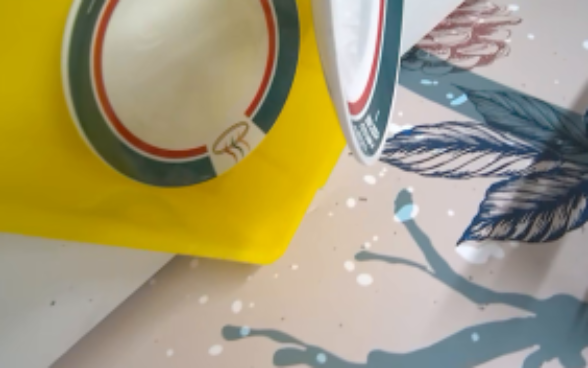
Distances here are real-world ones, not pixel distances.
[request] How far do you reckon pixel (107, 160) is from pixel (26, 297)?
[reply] 12.9 centimetres
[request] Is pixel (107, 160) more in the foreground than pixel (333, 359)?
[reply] yes
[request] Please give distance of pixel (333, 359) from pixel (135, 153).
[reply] 22.8 centimetres
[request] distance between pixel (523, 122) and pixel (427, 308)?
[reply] 27.2 centimetres
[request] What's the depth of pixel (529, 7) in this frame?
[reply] 61.7 centimetres
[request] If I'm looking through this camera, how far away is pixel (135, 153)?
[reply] 29.5 centimetres
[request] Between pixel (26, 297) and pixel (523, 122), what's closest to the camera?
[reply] pixel (26, 297)
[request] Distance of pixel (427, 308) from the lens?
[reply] 36.1 centimetres
